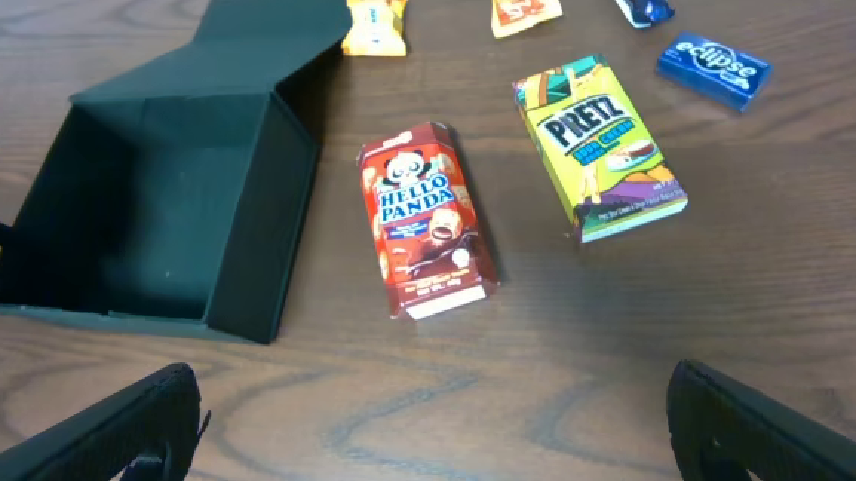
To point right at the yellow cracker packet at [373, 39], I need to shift 0.055 m to the left and 0.040 m up.
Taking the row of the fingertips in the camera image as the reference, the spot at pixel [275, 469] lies below it.
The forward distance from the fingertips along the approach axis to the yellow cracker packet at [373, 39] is 0.429 m.
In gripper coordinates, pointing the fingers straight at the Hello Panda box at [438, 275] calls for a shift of 0.007 m to the right and 0.096 m down.
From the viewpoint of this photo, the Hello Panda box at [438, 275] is 0.326 m away.
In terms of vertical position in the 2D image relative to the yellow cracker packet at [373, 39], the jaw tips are further down.
